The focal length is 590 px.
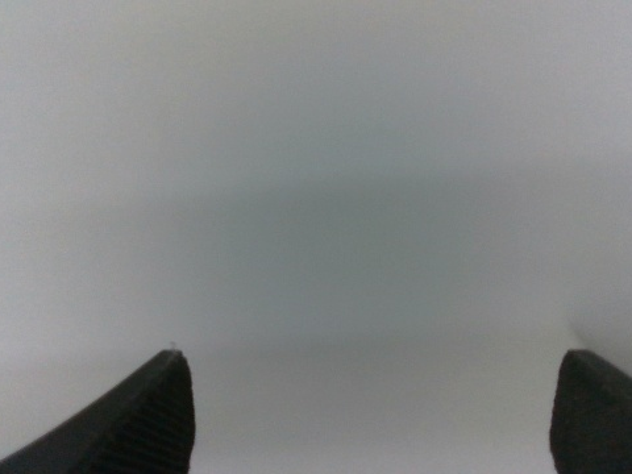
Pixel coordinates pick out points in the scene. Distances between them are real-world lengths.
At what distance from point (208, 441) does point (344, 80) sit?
35.8cm

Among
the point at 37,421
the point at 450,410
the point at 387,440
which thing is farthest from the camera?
the point at 37,421

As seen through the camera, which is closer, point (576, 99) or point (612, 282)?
point (576, 99)

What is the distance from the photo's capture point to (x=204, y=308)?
0.659 metres

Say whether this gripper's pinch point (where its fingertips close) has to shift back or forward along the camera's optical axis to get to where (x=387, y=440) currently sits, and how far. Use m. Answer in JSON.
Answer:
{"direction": "forward", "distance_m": 0.367}

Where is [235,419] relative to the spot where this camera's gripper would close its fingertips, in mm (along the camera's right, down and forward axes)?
(-84, 133, 423)

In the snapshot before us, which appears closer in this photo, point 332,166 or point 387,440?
point 387,440

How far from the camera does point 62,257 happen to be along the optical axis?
0.653 metres

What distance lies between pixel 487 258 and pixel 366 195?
0.146m

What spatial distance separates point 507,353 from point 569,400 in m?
0.537

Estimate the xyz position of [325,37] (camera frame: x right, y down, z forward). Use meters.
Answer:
(0.010, -0.193, 0.579)

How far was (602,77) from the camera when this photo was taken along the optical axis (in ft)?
1.880

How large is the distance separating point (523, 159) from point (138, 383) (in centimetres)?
56.2

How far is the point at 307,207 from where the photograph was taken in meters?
0.624

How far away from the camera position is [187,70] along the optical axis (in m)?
0.594

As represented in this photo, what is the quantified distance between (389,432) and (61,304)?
39.3 cm

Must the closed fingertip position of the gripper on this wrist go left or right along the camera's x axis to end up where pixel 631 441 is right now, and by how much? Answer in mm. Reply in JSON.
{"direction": "right", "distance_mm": 37}

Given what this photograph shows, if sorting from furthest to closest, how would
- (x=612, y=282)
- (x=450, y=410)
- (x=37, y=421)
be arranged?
(x=612, y=282), (x=37, y=421), (x=450, y=410)

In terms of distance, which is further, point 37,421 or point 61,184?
point 61,184

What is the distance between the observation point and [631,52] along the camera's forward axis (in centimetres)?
56.4

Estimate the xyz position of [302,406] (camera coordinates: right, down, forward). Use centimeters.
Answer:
(-1.3, 15.7, 55.1)

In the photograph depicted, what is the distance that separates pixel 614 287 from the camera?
0.628 meters

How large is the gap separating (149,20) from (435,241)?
36.1 centimetres

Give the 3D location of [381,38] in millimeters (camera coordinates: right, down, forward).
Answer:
(63, -192, 576)

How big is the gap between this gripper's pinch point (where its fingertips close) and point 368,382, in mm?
477

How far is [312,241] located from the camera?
2.078ft

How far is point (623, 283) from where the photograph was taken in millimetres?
626
